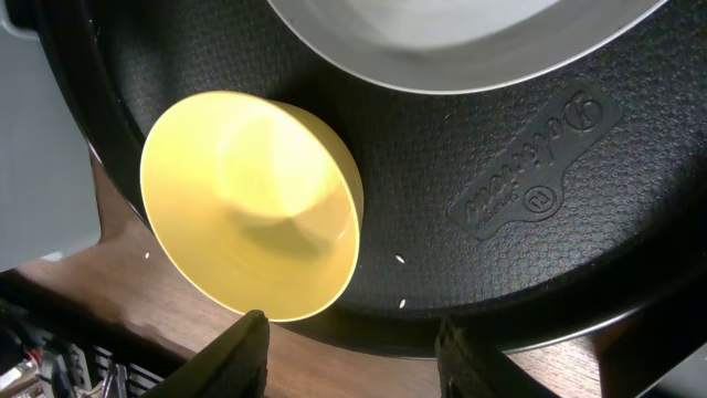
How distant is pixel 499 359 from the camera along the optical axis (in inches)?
2.66

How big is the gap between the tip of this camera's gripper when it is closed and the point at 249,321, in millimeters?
27

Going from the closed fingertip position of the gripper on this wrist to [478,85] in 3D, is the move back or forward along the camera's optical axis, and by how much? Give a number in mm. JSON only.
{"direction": "forward", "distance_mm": 47}

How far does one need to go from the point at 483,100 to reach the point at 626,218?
85 mm

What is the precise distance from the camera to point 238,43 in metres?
0.190

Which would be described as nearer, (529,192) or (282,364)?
(529,192)

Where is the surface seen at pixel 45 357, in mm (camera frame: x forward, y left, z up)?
(344, 295, -154)

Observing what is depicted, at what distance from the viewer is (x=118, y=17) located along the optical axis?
207 millimetres

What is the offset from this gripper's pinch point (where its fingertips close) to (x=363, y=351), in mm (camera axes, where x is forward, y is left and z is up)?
(129, -9, -61)

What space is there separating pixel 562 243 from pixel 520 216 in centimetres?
2.4

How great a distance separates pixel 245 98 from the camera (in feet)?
0.495

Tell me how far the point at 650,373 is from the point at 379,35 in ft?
0.623

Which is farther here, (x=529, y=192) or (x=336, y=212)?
(x=336, y=212)

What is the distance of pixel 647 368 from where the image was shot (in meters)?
0.156

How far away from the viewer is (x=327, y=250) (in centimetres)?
21.1

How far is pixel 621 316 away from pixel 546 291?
0.033 meters

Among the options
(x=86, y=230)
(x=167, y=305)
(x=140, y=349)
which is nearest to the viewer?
(x=86, y=230)

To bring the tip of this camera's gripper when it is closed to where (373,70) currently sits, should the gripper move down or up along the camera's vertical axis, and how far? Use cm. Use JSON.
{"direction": "up", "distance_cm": 9.1}

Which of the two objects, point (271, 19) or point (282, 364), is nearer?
point (271, 19)

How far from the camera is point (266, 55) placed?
7.39 inches

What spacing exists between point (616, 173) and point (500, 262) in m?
0.068

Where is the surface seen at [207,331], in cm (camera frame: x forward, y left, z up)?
(30.5, 12.2, -11.4)

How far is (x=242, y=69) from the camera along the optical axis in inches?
7.69

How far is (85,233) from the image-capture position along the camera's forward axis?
11.06 inches

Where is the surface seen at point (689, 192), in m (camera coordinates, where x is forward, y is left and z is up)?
(0.149, -0.143, 0.002)

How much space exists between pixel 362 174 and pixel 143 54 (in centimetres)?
15.0

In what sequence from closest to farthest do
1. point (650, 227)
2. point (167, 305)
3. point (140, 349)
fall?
point (650, 227), point (167, 305), point (140, 349)
